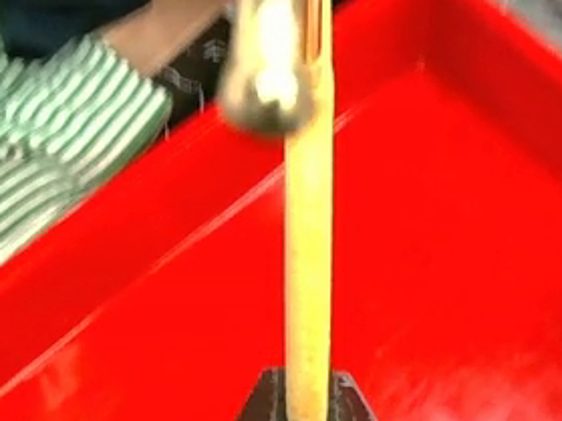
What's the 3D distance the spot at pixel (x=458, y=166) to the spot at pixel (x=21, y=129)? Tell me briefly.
Around 0.27m, point to point.

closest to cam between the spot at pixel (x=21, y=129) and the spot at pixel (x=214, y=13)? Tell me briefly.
the spot at pixel (x=21, y=129)

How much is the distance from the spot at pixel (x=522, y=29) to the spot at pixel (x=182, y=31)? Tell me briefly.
They're about 0.23m apart.

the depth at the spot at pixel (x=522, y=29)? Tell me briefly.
Maybe 0.44m.

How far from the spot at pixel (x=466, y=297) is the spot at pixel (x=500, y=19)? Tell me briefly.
It comes to 0.16m.

